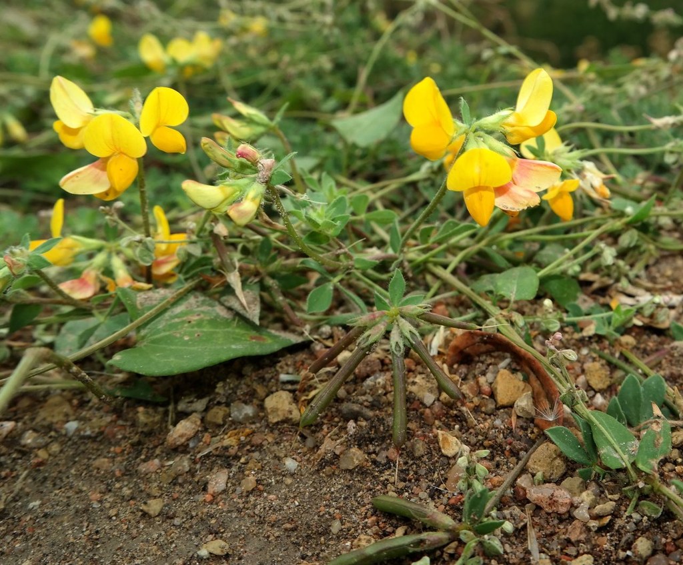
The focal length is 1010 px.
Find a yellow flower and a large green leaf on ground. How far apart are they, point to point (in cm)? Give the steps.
Yellow flower: pixel (111, 160), depth ~ 21.1 cm
Large green leaf on ground: pixel (195, 338), depth ~ 22.0 cm
Offset in the image plane ~ 4.1 cm
Depth offset = 22.0 - 21.1 = 0.9 cm
Distance = sqrt(offset in the image plane**2 + depth offset**2) = sqrt(4.1**2 + 0.9**2) = 4.2 cm
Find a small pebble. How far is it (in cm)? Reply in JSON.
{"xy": [549, 498], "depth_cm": 19.4}
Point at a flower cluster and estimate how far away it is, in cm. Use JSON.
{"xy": [489, 152], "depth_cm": 18.9}
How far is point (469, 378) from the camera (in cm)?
22.0
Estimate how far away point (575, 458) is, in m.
0.196
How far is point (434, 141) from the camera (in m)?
0.199
